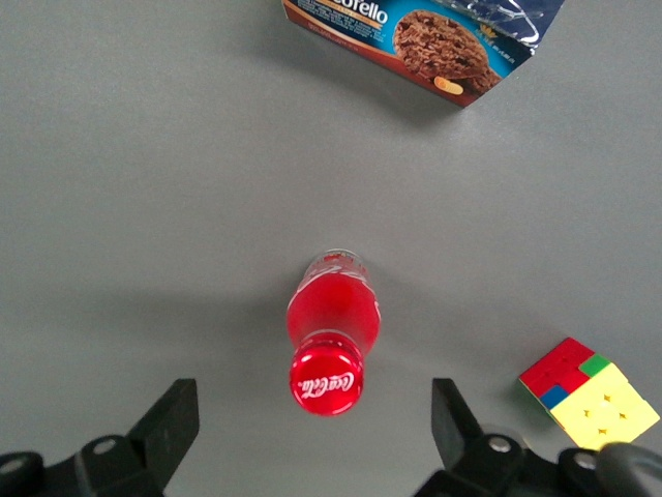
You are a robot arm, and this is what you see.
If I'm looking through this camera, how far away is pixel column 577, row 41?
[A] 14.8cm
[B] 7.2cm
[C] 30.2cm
[C] 30.2cm
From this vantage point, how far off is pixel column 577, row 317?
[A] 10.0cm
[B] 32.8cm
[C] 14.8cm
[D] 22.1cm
[B] 32.8cm
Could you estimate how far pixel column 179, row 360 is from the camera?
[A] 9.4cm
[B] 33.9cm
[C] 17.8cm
[B] 33.9cm
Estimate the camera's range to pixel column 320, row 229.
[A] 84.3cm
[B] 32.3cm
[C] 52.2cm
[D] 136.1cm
[B] 32.3cm
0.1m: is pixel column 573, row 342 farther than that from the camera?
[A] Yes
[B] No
[A] Yes
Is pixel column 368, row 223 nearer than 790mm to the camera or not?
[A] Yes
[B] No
[A] Yes
